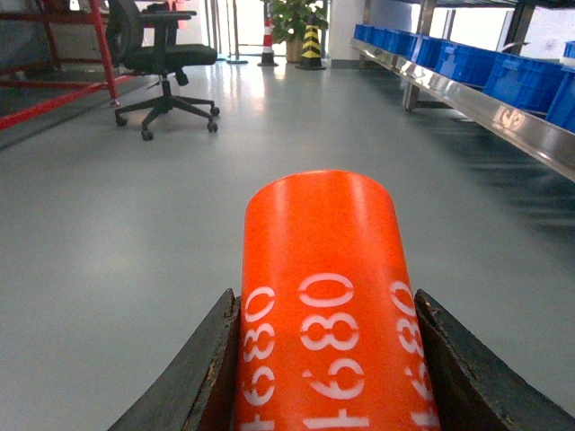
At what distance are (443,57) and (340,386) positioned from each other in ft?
6.643

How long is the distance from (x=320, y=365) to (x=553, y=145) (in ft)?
3.996

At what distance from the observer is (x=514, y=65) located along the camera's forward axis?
127.5cm

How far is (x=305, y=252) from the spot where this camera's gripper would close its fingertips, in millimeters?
25

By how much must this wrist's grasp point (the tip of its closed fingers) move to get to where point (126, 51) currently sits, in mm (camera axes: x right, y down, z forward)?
(-873, -916, 1770)

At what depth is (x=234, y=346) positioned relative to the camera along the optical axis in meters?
0.078

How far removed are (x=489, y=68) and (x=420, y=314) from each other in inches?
71.63

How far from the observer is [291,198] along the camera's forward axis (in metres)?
0.093

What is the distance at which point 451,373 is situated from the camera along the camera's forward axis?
73 mm

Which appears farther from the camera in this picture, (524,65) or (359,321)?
(524,65)

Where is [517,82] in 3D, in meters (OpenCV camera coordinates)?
(0.792, -0.501, 1.267)

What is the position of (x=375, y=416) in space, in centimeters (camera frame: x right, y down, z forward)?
(1.5, 3.5, 6.6)

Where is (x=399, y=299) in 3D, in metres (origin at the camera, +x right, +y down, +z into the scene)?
(0.023, 0.017, 0.079)

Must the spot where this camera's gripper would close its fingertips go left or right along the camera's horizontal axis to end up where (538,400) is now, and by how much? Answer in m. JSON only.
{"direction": "right", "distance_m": 0.034}

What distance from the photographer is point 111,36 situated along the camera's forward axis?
1.915 metres

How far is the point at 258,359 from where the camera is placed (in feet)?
0.249

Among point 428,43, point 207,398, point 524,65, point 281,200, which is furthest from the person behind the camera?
point 428,43

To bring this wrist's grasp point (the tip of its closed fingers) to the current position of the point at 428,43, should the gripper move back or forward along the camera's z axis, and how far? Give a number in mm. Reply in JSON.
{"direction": "forward", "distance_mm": 1854}

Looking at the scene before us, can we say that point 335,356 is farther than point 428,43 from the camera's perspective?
No

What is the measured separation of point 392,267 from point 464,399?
0.097ft

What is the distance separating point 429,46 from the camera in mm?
1946

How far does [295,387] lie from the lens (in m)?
0.066

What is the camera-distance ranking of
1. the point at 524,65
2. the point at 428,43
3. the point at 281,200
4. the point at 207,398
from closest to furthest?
the point at 207,398 → the point at 281,200 → the point at 524,65 → the point at 428,43

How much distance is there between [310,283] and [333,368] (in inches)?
0.69

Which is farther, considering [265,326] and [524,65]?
[524,65]

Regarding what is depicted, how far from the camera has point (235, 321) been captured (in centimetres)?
7.9
